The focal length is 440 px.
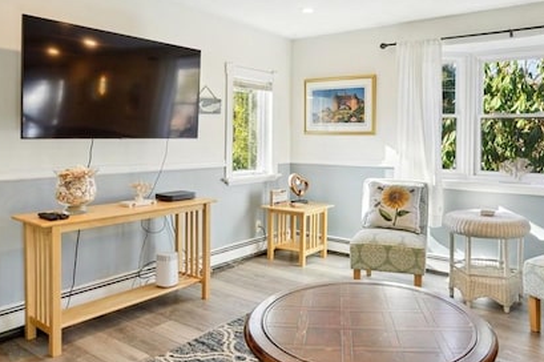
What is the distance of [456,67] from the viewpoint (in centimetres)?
392

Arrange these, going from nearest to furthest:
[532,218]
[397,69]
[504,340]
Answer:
[504,340]
[532,218]
[397,69]

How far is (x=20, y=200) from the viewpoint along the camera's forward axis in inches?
118

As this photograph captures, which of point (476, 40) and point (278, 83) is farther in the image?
point (278, 83)

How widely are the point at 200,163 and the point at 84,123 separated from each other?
125 centimetres

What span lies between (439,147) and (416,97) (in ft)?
1.65

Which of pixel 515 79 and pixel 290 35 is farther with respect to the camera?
pixel 290 35

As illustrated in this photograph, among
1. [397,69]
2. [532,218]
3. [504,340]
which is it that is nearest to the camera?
[504,340]

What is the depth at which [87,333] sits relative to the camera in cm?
302

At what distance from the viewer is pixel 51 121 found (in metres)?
2.83

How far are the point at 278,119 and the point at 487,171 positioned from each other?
225 centimetres

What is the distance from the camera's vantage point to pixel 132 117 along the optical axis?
10.6ft

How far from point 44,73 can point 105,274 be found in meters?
1.51

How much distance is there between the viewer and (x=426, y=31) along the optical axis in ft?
12.8

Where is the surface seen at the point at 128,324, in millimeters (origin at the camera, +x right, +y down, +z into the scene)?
(-930, 937, 3154)

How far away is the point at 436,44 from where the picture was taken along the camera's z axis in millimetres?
3785

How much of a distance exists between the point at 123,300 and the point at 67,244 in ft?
1.78

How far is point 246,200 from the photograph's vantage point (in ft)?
15.1

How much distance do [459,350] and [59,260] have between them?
2186mm

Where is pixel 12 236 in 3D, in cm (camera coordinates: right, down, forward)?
(-158, 33, 299)

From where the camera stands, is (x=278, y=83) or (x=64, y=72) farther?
(x=278, y=83)

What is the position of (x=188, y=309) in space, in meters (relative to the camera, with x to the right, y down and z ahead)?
(-0.58, 0.92, 3.37)

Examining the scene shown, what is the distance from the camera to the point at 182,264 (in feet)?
12.9
